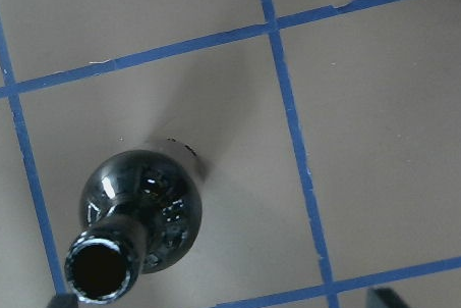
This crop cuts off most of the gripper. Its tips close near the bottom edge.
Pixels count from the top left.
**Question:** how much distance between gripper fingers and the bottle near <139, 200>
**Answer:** 9.9cm in a straight line.

